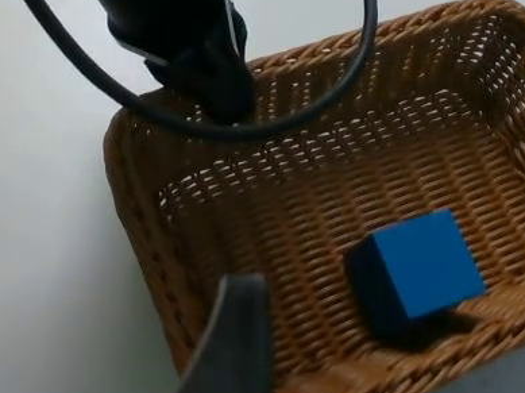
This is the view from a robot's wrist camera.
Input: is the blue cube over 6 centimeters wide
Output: Yes.
